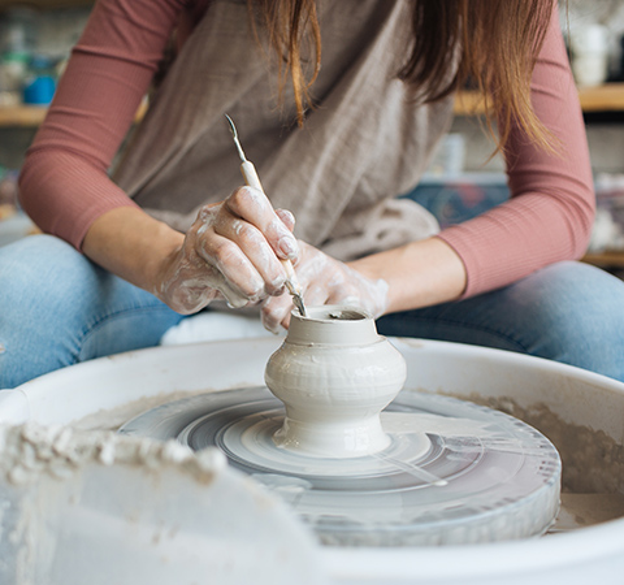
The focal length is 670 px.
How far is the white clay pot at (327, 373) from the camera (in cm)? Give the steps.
Opposite edges: (335, 306), (335, 458)
True size ≈ 14.5 cm
Apparent size = 458 - 306 = 152 px
Distance from the camera = focal length × true size / apparent size = 670 × 14.5 / 152 = 63.9 cm
